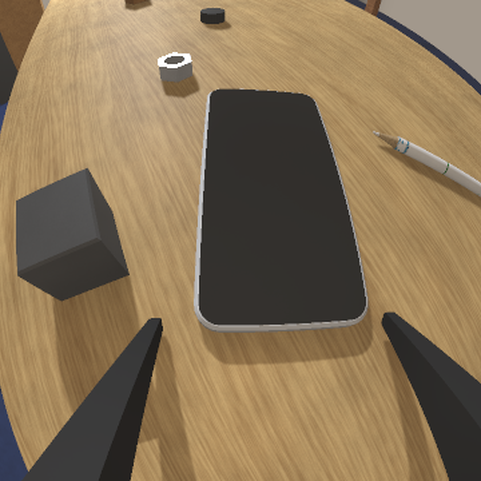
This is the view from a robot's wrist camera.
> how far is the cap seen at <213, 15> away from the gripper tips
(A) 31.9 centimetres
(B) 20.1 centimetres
(A)
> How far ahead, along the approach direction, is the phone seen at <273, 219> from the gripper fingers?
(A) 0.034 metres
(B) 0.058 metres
(A)
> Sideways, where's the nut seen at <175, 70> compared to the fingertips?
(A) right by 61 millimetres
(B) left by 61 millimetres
(B)
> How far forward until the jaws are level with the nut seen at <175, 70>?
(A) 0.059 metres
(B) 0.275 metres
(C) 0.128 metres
(C)
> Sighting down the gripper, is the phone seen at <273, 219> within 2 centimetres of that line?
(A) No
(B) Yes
(A)
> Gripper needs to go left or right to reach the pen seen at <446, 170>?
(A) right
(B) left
(A)
